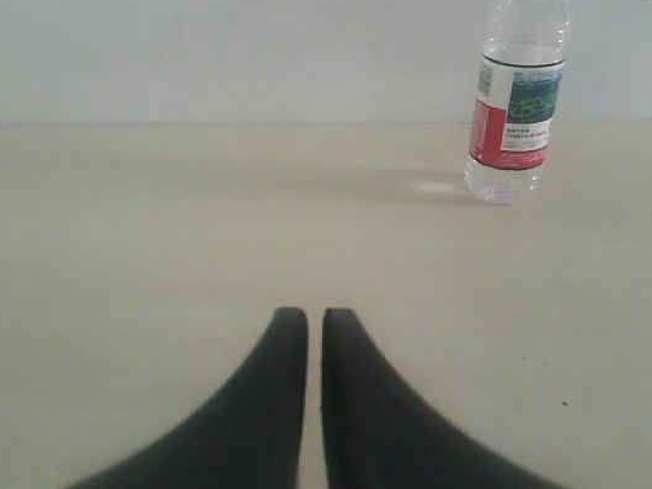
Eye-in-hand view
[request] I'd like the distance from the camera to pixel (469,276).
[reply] Pixel (469,276) is at a depth of 44.6 cm.
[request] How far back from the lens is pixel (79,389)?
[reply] The picture puts pixel (79,389) at a depth of 36.2 cm.
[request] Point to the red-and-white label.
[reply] (522,104)
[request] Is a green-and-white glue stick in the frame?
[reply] no
